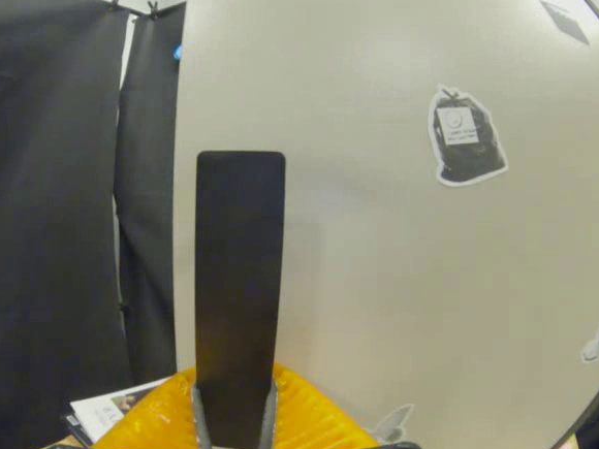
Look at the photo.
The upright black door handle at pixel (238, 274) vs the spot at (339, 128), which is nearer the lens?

the upright black door handle at pixel (238, 274)

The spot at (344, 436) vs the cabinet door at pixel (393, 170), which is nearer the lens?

the spot at (344, 436)

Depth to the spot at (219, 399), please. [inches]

4.4 inches

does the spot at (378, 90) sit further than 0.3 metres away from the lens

no

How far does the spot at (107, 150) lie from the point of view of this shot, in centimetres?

65.7 centimetres

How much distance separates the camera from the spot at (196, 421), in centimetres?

8.8 centimetres

